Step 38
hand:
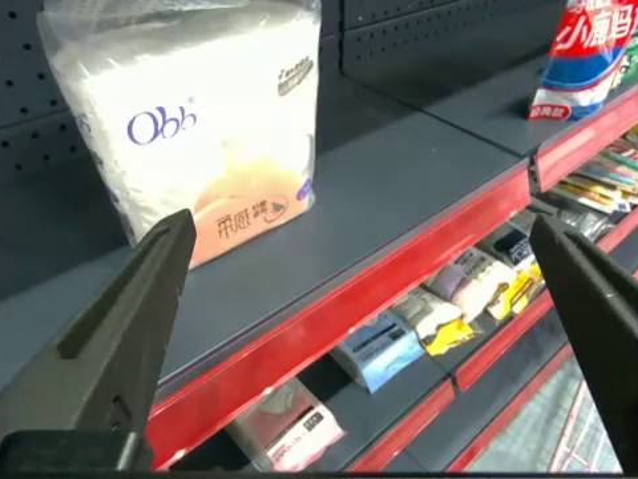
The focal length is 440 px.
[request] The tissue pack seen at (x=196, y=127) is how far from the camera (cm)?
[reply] 27.6 cm
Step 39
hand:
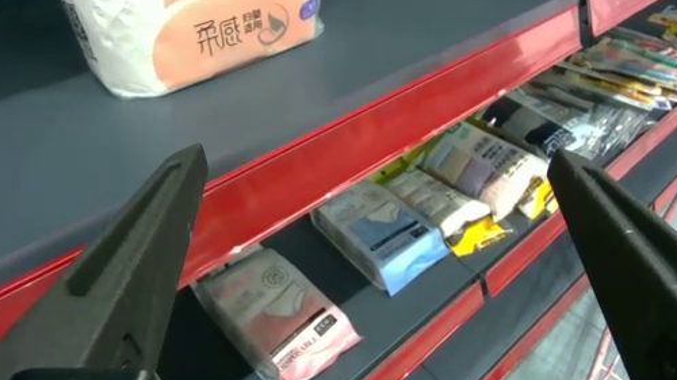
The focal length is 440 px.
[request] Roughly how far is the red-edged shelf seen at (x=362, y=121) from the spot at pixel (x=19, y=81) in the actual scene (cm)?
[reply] 22.9 cm
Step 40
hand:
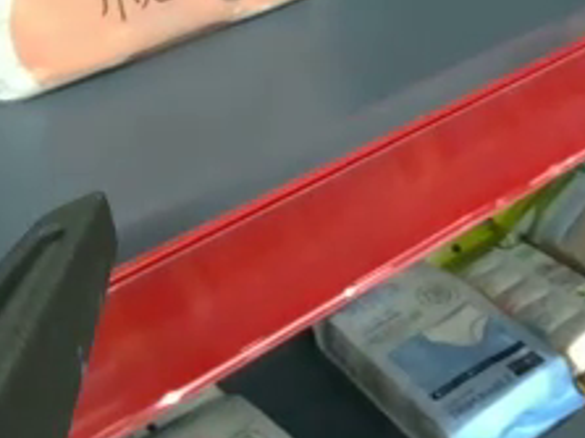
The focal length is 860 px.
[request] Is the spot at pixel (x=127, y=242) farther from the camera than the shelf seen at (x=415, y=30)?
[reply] No
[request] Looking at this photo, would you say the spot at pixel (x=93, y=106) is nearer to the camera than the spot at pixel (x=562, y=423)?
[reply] Yes
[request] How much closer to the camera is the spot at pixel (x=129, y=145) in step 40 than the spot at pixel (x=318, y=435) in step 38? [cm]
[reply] 37.8 cm
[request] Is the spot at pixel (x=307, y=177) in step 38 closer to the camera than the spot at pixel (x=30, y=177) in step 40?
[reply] No
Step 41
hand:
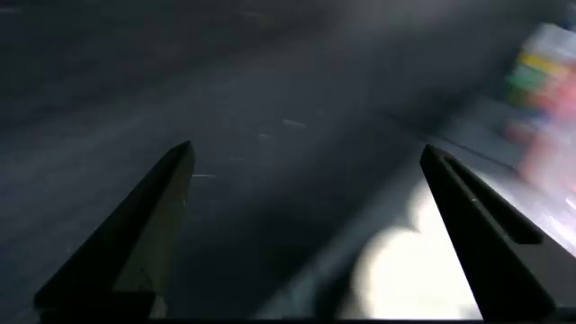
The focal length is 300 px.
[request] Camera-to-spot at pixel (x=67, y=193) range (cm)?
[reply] 31.8 cm
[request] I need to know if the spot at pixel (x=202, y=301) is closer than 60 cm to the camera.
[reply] Yes
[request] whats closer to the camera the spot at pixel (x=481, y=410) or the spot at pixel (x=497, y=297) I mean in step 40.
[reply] The spot at pixel (x=481, y=410)
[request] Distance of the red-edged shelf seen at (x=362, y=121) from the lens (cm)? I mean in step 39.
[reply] 26.7 cm
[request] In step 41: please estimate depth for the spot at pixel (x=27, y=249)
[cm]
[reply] 31.4 cm
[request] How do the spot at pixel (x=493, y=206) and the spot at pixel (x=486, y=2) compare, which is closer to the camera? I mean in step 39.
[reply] The spot at pixel (x=486, y=2)
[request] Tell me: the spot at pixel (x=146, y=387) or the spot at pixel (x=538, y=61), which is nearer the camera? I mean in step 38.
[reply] The spot at pixel (x=146, y=387)
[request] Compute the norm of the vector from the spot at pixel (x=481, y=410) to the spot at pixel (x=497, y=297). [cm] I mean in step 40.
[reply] 13.2 cm
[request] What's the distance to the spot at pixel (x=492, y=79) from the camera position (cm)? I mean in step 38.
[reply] 60.0 cm
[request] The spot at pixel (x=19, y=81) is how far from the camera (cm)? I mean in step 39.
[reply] 29.5 cm
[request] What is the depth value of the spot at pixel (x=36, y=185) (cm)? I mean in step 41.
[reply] 29.6 cm
